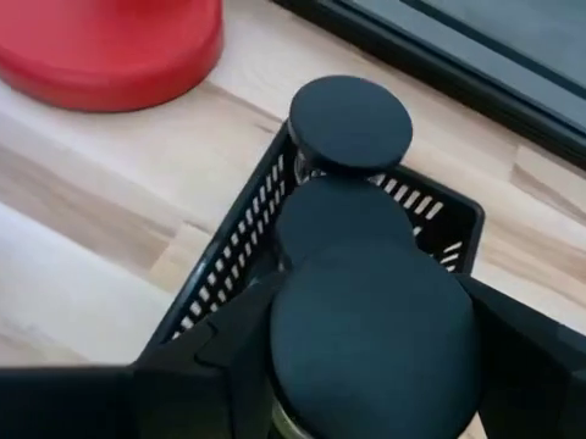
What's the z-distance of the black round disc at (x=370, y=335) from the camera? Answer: 3.0 inches
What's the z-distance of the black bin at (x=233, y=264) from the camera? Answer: 7.2 inches
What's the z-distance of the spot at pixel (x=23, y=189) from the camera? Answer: 8.9 inches
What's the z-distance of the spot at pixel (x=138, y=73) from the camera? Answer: 9.3 inches
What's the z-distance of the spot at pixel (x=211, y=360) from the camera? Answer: 2.4 inches
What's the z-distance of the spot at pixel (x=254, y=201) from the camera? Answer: 7.3 inches
